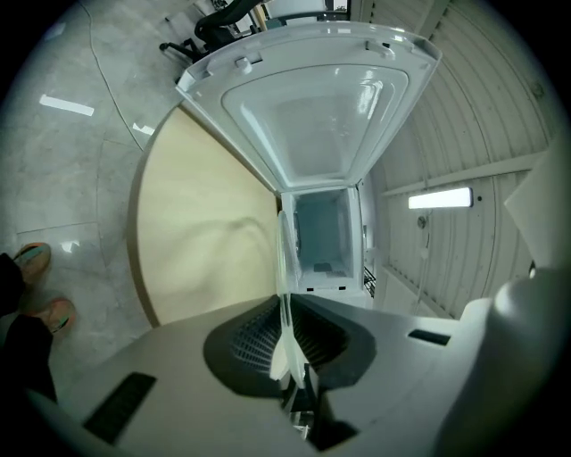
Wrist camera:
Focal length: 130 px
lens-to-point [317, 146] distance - 20.9 cm
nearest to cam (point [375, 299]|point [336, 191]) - point [336, 191]
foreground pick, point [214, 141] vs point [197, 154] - point [197, 154]
